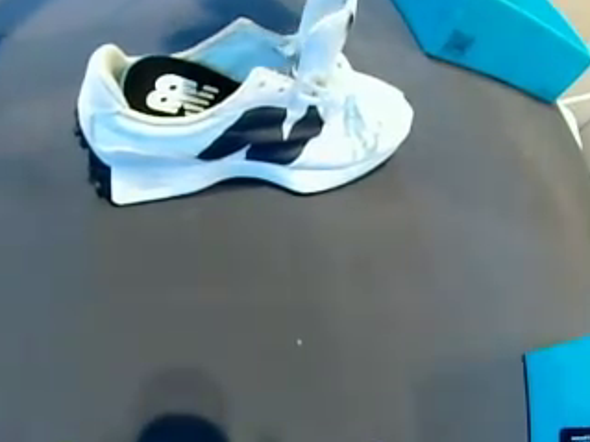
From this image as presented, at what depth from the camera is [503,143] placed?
471 millimetres

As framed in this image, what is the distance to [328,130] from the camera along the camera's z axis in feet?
1.012

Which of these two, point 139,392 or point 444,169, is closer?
point 139,392

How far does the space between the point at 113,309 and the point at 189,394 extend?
0.085m

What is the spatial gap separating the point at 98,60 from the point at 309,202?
20.4 cm

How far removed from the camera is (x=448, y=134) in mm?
438

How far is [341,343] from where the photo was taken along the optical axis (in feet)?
0.954

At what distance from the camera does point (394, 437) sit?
26.8cm

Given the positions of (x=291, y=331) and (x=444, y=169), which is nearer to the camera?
(x=291, y=331)

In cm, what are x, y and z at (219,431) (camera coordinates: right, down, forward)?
(-5.0, 14.6, 23.8)

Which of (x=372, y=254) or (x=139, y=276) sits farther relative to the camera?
(x=372, y=254)

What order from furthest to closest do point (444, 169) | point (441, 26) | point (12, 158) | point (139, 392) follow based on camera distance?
point (441, 26) > point (444, 169) > point (12, 158) > point (139, 392)

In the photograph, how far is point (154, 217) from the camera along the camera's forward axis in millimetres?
297

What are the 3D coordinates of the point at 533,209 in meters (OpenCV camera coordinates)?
(0.305, -0.033, 0.433)

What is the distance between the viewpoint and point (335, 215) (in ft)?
1.117

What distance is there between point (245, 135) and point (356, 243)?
132mm

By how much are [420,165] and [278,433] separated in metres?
0.297

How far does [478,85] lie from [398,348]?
42.5cm

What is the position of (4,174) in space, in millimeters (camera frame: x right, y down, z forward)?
(-255, -58, 282)

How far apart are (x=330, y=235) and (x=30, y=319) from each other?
25.1cm

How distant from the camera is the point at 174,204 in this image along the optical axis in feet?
1.007

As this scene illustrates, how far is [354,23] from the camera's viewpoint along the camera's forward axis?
0.499m

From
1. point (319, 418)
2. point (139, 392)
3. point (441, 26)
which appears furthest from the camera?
point (441, 26)
